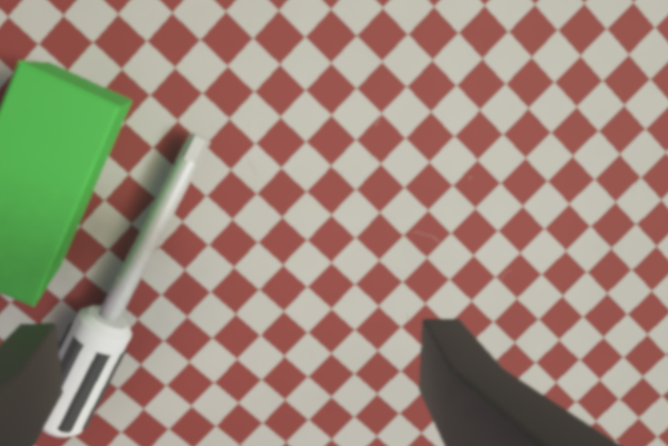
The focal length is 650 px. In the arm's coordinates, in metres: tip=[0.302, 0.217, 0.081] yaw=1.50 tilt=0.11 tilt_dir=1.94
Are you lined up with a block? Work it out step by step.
Block: at (32, 180)
Going straight down, the gripper lands at: (220, 245)
Gap right in the image: about -0.063 m
Gap up in the image: about 0.038 m
Image right, in the arm's axes = (cos(yaw), sin(yaw)) = (cos(1.50), sin(1.50)) = (0.071, 0.997)
Image up, in the arm's axes = (-sin(yaw), cos(yaw)) = (-0.997, 0.071)
Move = gap right * image right + gap up * image up = -0.063 * (0.071, 0.997) + 0.038 * (-0.997, 0.071) = (-0.042, -0.060) m
Target = tip + move = (0.302, 0.217) + (-0.042, -0.060) = (0.260, 0.157) m
Length of the move = sqrt((-0.042)^2 + (-0.060)^2) = 0.073 m
Lined up (within 0.02 m)? 0.073 >= 0.02, so no
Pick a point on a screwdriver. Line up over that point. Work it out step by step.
Screwdriver: at (104, 326)
Going straight down, the gripper lands at: (220, 245)
Gap right in the image: about -0.046 m
Gap up in the image: about -0.025 m
Image right, in the arm's axes = (cos(yaw), sin(yaw)) = (cos(1.50), sin(1.50)) = (0.071, 0.997)
Image up, in the arm's axes = (-sin(yaw), cos(yaw)) = (-0.997, 0.071)
Move = gap right * image right + gap up * image up = -0.046 * (0.071, 0.997) + (-0.025) * (-0.997, 0.071) = (0.022, -0.048) m
Target = tip + move = (0.302, 0.217) + (0.022, -0.048) = (0.324, 0.169) m
Length of the move = sqrt(0.022^2 + (-0.048)^2) = 0.053 m
Lined up before the move (within 0.02 m)? 0.053 >= 0.02, so no
